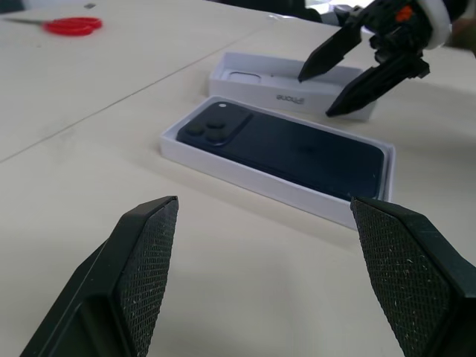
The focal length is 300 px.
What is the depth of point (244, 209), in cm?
20.5
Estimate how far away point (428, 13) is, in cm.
23.1
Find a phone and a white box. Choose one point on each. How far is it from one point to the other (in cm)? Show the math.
Phone: at (253, 130), depth ≈ 24.6 cm
White box: at (326, 206), depth ≈ 19.5 cm
Difference across the image ≈ 7.4 cm
Depth difference = 24.6 - 19.5 = 5.1 cm
Straight-line distance = sqrt(difference across the image^2 + depth difference^2) = sqrt(7.4^2 + 5.1^2) = 9.0 cm
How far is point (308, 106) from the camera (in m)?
0.31
